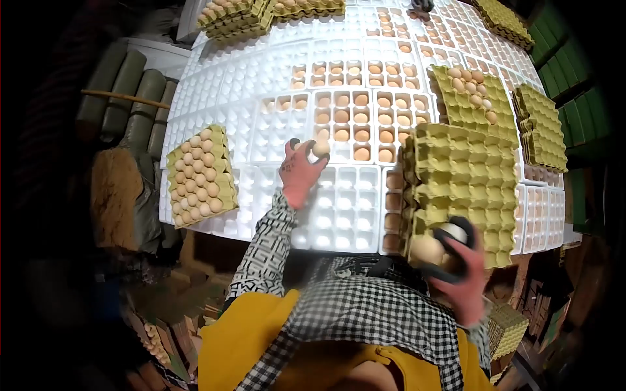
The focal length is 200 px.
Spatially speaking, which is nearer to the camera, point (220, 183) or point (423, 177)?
point (423, 177)

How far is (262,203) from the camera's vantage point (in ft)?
1.964

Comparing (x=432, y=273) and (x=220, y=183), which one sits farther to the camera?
(x=220, y=183)

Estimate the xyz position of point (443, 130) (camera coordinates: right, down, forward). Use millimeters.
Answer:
(259, -143, 323)

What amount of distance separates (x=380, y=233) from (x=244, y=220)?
0.415 metres

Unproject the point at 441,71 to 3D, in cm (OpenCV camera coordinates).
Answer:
(40.2, -41.2, 43.7)

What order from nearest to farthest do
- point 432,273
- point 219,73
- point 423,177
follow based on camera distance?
point 432,273 → point 423,177 → point 219,73

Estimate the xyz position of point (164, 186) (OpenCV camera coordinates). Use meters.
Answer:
(-0.671, -0.063, 0.700)

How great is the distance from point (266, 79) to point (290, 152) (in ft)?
1.323

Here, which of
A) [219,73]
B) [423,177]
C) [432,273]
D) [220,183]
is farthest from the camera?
[219,73]

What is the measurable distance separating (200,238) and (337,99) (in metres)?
1.723

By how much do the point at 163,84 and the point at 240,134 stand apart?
1.168 meters

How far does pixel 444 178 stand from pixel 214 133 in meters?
0.640

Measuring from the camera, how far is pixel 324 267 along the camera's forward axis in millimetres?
499

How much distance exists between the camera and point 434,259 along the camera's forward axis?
0.211 meters

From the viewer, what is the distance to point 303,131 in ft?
1.870

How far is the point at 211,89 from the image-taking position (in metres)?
0.649

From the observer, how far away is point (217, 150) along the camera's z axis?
0.554 metres

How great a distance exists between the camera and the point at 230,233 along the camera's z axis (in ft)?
2.015

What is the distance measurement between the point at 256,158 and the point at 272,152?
5.5 cm

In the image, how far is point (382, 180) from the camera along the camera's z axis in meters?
0.516

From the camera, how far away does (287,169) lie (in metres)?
0.417
